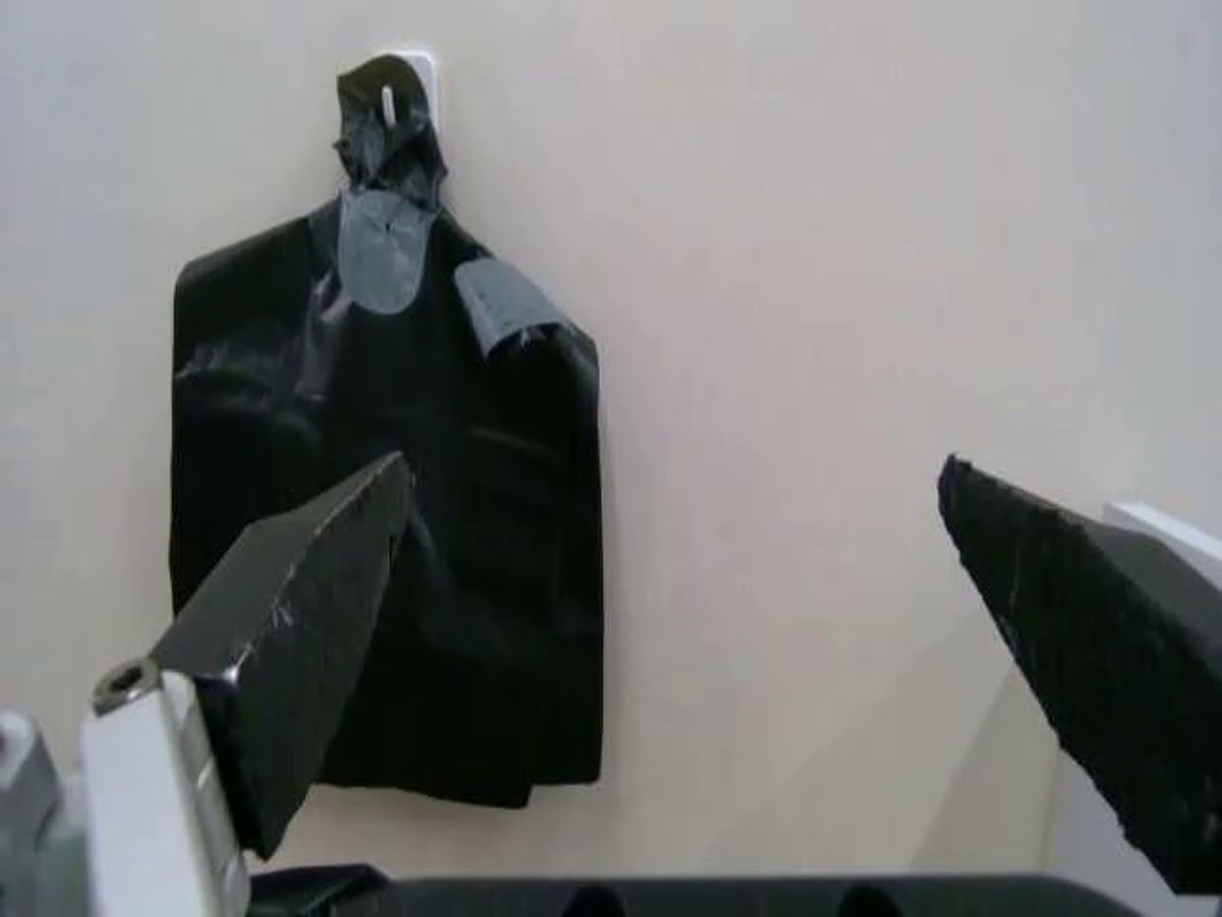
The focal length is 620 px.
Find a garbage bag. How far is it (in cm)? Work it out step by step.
Pixel: (358, 333)
Edges: (174, 431), (596, 431)
Span in pixels = 596 - 174 = 422 px
Actual span: about 32.0 cm
Distance from the camera = focal length * actual span / span in pixels = 620 * 32.0 / 422 = 47.0 cm
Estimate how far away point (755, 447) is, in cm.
51.0
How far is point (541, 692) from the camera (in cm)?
49.8
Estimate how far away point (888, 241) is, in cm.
47.8
